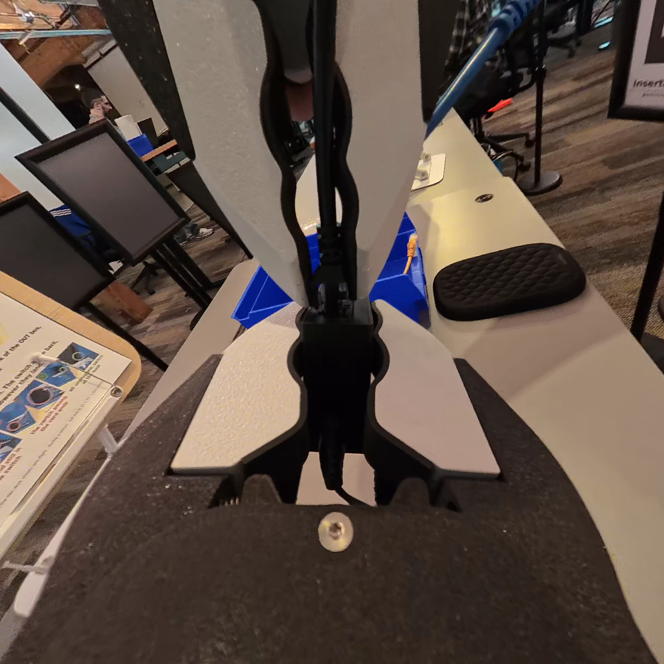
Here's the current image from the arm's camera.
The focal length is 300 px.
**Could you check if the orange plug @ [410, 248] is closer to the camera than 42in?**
Yes

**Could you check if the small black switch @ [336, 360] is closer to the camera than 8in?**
Yes

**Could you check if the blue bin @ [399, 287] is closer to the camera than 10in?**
No

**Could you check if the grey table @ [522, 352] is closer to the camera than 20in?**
Yes

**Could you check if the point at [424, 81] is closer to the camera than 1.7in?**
No

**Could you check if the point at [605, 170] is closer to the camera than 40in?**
No

